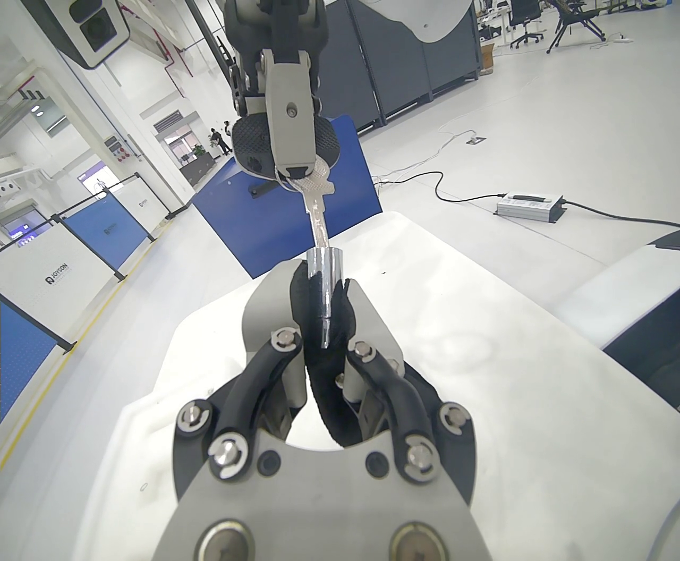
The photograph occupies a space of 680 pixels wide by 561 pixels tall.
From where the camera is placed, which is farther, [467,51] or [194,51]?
[194,51]

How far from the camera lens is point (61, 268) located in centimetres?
290.2

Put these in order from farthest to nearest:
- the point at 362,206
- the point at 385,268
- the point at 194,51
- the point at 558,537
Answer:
the point at 194,51 → the point at 362,206 → the point at 385,268 → the point at 558,537

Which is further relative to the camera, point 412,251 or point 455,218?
point 455,218

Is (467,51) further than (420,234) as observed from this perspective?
Yes

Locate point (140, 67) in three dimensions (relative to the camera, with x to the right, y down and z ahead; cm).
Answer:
(-411.0, -484.6, 520.2)

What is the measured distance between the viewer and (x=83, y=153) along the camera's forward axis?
4700 mm

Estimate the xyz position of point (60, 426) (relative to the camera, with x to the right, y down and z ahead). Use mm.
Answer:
(-1858, 993, 1611)

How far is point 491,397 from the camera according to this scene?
23.3 centimetres

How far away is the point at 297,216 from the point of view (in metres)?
0.626

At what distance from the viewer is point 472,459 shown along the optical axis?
0.063 meters

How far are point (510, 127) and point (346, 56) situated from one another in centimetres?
234.6

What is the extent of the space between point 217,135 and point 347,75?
4374 mm

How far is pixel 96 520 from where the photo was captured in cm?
26.2

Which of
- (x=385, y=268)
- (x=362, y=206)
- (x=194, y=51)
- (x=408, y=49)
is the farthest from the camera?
(x=194, y=51)

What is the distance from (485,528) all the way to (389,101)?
449.7 cm

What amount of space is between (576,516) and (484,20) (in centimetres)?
715.2

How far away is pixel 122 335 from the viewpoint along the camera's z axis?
224.8 cm

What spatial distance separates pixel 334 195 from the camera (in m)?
0.615

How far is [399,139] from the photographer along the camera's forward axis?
2.988m

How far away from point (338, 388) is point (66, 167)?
730.9 cm

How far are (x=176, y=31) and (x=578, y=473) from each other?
8.473 metres

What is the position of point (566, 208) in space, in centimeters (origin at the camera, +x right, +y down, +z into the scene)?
(117.5, -37.4, 116.6)
